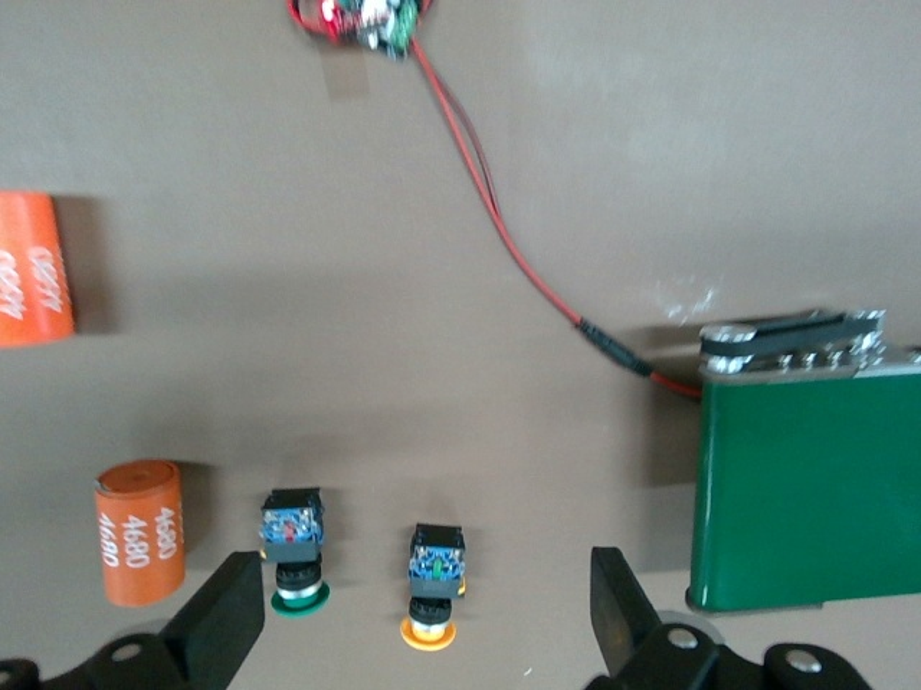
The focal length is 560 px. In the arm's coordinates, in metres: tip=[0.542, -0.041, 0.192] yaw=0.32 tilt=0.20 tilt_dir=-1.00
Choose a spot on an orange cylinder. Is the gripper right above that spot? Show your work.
Orange cylinder: pixel (138, 531)
Where the gripper would land: (432, 360)
Offset right in the picture ≈ -0.180 m
Offset up in the picture ≈ -0.088 m
Picture right, in the arm's axes = (cos(yaw), sin(yaw)) = (cos(0.32), sin(0.32)) = (0.949, 0.315)
Picture up, in the arm's axes = (-sin(yaw), cos(yaw)) = (-0.315, 0.949)
Move = offset right × picture right + offset up × picture up = -0.180 × (0.949, 0.315) + (-0.088) × (-0.315, 0.949) = (-0.143, -0.140) m
Goal = tip + move = (0.542, -0.041) + (-0.143, -0.140) = (0.399, -0.181) m
Length of the move = √((-0.143)² + (-0.140)²) = 0.200 m
Lined up (within 0.02 m)? 0.200 ≥ 0.02, so no
